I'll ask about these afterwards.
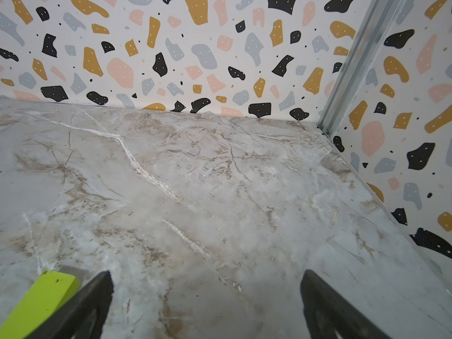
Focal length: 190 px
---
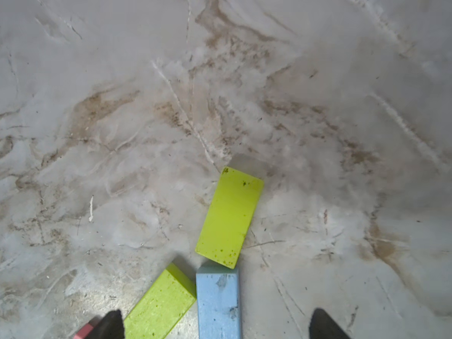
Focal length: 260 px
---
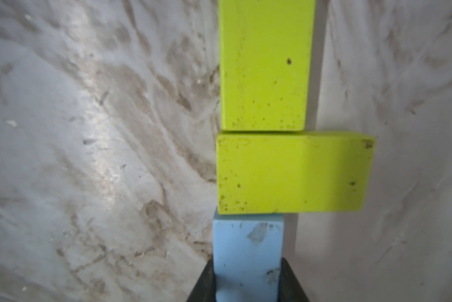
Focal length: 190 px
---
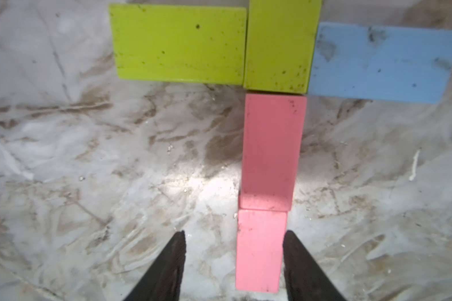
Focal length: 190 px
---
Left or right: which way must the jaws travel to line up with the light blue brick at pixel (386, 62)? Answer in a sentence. With the gripper as reference, the light blue brick at pixel (386, 62) sits to the right.
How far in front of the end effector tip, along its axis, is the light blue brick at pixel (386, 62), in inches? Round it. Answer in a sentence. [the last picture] The light blue brick at pixel (386, 62) lies ahead of the gripper tips, along the gripper axis, by 1 inch.
